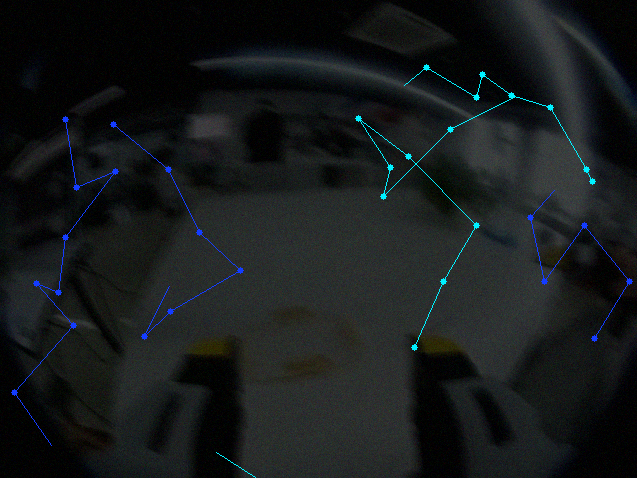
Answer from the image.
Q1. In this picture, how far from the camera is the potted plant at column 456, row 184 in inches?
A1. 27

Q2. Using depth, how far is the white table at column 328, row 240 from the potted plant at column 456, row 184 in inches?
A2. 21

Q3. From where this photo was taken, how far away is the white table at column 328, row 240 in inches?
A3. 24

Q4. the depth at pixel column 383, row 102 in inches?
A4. 174

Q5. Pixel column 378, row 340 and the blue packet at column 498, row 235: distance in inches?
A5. 30

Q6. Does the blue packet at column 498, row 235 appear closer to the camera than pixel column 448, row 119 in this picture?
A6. Yes.

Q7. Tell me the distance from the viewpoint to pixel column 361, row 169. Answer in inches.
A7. 127

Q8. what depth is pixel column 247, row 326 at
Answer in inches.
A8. 12

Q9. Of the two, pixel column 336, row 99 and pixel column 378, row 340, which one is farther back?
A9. pixel column 336, row 99

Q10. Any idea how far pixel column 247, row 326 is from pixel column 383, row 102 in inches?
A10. 226

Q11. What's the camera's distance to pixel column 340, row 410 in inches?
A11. 7

